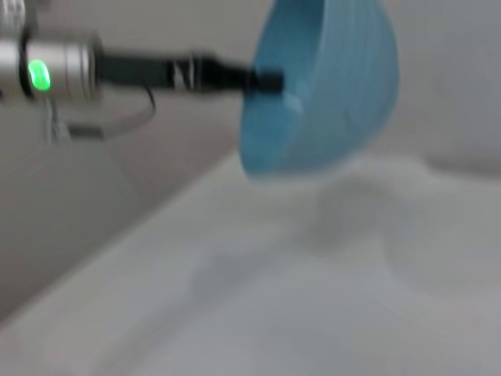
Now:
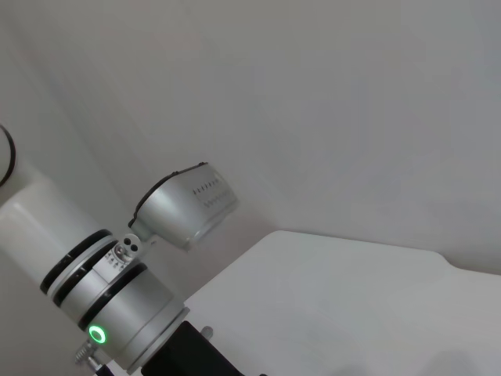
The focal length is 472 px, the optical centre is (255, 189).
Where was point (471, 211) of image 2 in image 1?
[470, 70]
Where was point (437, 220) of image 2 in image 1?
[429, 84]
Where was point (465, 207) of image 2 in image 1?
[463, 65]
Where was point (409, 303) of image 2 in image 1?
[390, 179]
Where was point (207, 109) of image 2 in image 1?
out of view
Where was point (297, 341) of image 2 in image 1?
[266, 222]
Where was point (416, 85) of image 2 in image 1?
out of view
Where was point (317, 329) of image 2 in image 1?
[288, 210]
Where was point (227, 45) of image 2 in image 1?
out of view
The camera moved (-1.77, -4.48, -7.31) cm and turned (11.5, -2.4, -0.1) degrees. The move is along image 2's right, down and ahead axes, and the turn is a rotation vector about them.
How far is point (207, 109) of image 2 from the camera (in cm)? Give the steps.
In image 1: out of view, so can't triangulate
Depth by eye ≈ 78.7 cm
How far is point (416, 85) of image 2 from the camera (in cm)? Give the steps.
In image 1: out of view, so can't triangulate
Depth by eye ≈ 47.2 cm
